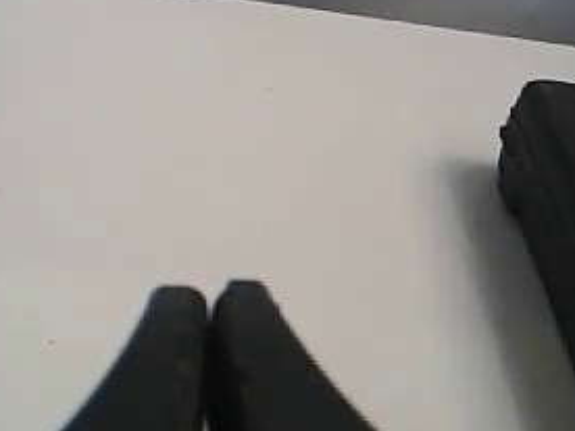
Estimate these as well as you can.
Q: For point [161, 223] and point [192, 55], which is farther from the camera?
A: point [192, 55]
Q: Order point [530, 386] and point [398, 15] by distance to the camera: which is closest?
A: point [530, 386]
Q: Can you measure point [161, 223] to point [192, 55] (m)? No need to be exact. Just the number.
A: 0.18
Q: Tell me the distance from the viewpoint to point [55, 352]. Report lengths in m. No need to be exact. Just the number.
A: 0.39
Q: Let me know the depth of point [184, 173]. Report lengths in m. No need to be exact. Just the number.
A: 0.50
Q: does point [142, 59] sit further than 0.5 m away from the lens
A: Yes
